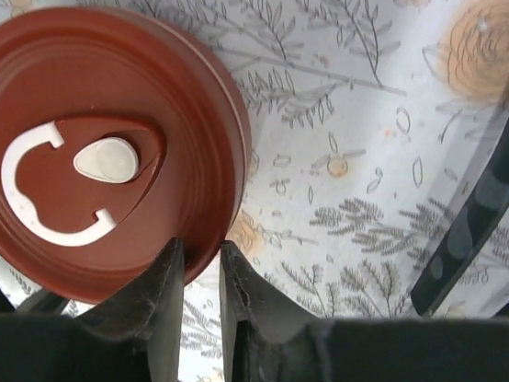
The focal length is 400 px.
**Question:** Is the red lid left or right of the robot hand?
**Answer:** left

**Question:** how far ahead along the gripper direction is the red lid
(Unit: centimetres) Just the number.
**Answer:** 3.5

